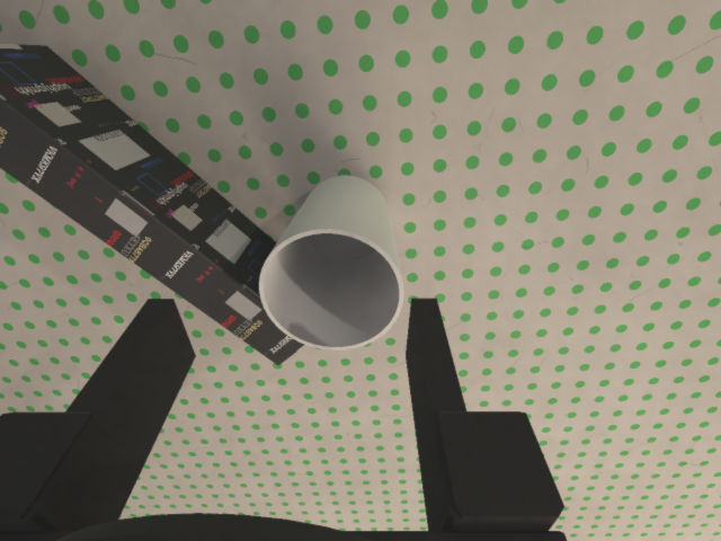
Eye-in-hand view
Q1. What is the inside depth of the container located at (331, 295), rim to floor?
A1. 2.6 in.

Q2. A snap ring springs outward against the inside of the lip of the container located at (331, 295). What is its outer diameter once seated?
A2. 1.9 in.

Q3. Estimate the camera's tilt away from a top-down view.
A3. 30 deg.

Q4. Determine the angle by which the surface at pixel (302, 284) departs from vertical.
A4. 3 deg.

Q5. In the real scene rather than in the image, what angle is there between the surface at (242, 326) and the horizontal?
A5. 0 deg.

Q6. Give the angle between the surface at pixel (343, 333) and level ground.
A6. 88 deg.

